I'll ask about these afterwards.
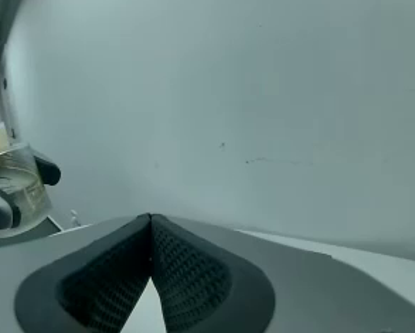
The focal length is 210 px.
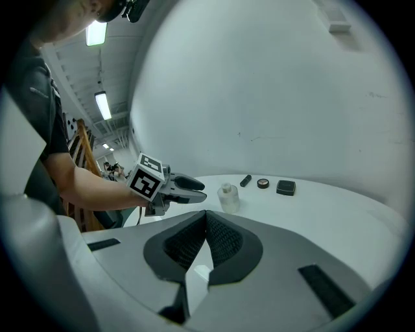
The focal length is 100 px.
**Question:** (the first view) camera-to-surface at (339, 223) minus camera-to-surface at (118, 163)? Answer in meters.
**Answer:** Something like -0.35 m.

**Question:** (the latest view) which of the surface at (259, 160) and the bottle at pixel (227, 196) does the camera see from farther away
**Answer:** The surface at (259, 160) is further away.

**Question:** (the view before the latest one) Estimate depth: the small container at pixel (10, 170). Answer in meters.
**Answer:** I'd say 0.13 m.

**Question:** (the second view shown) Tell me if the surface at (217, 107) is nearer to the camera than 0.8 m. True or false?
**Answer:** true

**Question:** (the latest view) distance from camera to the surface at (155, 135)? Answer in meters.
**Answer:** It's 1.21 m away.

